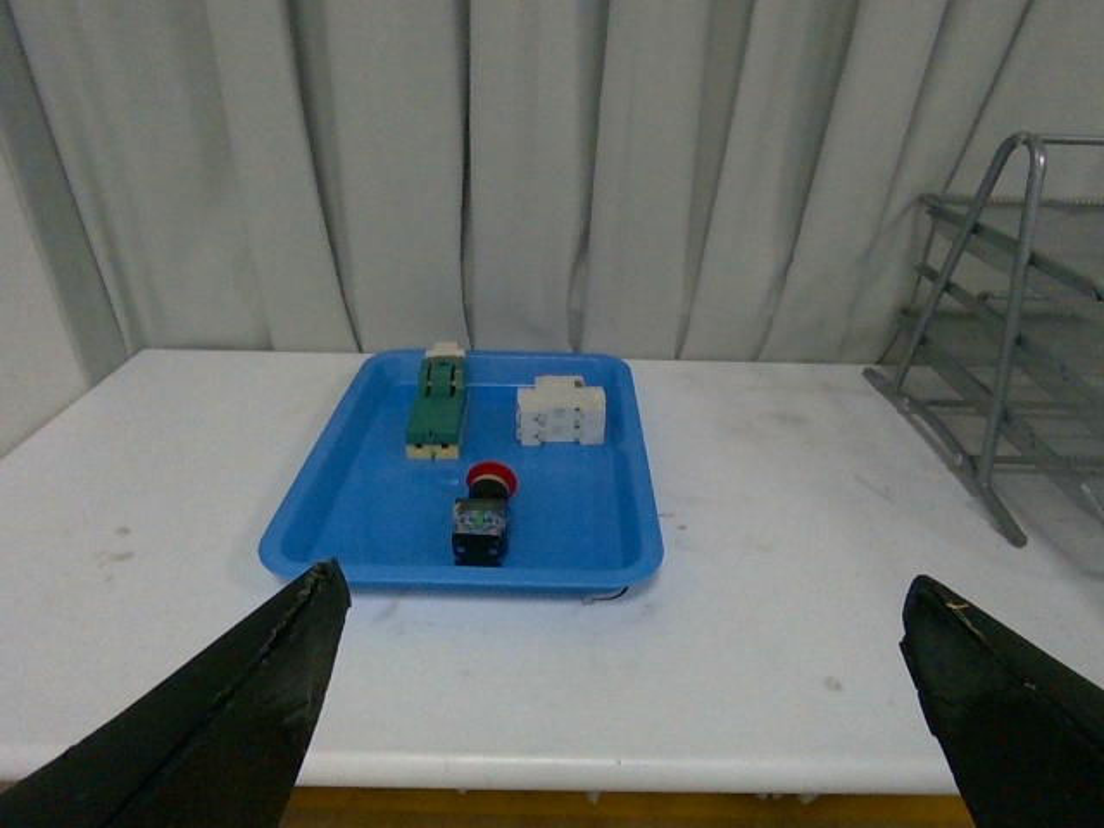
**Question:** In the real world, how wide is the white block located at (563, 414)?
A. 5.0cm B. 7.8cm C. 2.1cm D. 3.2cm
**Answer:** B. 7.8cm

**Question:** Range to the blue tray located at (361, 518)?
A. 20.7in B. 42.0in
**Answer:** A. 20.7in

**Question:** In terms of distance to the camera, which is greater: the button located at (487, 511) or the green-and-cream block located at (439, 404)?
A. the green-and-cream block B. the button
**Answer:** A. the green-and-cream block

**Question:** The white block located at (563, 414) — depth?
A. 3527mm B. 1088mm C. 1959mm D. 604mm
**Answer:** D. 604mm

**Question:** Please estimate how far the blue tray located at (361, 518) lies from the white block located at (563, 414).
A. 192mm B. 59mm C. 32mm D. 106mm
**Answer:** A. 192mm

